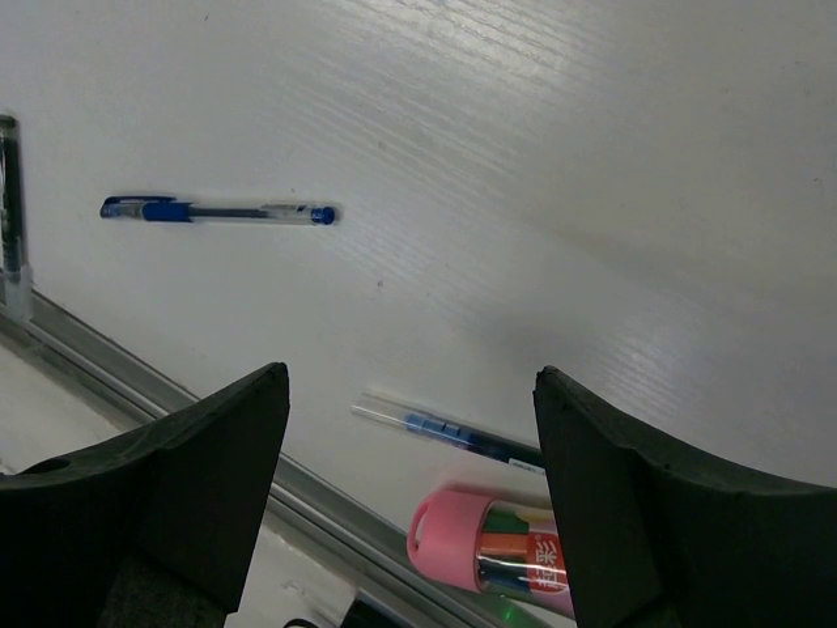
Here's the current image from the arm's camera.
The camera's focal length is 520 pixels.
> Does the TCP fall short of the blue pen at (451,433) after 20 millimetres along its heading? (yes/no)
yes
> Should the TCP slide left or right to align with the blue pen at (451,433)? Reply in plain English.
In this image, the blue pen at (451,433) sits on the gripper's right.
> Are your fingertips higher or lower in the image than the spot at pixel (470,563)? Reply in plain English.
The fingertips are higher in the image.
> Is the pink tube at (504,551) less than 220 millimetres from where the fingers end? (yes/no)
yes
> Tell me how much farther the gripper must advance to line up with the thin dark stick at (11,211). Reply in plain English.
Looking down the gripper's axis, the fingertips are behind the thin dark stick at (11,211) by 171 millimetres.
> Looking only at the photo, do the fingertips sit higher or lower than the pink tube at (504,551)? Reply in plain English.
The fingertips are higher in the photo.
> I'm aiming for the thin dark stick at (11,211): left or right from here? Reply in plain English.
The lateral correction needed for the thin dark stick at (11,211) is to the left.
